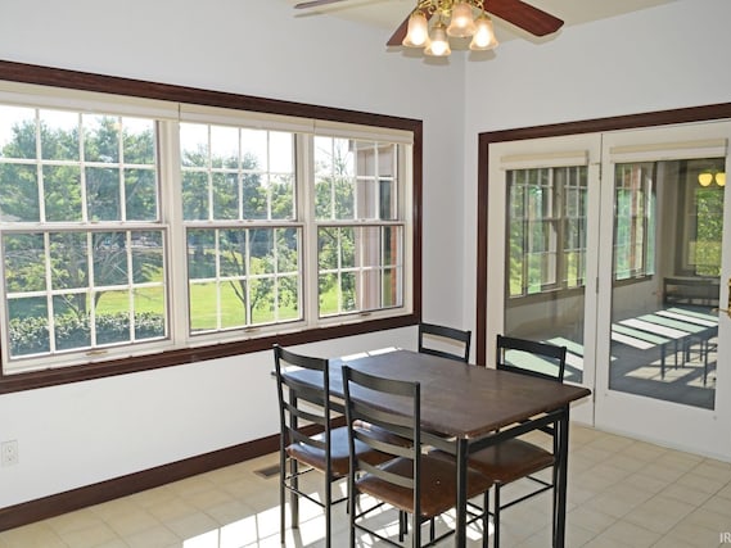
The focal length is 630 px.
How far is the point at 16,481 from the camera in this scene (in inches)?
122

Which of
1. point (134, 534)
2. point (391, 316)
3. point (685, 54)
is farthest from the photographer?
point (391, 316)

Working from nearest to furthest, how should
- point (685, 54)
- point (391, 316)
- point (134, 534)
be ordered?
point (134, 534) < point (685, 54) < point (391, 316)

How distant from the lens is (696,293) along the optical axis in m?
4.20

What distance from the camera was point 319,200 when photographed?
4.39 metres

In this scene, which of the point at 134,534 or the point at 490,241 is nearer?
the point at 134,534

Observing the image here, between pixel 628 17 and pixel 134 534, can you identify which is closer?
pixel 134 534

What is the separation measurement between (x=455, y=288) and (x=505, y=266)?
460 mm

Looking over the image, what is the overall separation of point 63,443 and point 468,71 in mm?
4083

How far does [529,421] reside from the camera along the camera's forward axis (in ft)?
8.85

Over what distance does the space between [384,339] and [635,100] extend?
2.44m

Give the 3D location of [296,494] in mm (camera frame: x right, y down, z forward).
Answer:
(-345, 1097, 3117)

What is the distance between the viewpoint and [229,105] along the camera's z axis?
12.4 ft

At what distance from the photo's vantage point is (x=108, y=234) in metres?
3.40

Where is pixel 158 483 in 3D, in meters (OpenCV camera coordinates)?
(-1.19, 1.21, 3.60)

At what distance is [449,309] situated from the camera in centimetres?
535

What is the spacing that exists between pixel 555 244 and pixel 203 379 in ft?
9.33

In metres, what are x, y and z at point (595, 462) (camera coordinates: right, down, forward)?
(1.46, 1.20, 4.05)

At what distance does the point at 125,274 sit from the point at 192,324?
52 cm

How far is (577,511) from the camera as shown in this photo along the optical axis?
3.37m

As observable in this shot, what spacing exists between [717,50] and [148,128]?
11.5 ft

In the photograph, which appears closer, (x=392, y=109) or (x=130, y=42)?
(x=130, y=42)

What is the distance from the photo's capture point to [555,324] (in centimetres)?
496
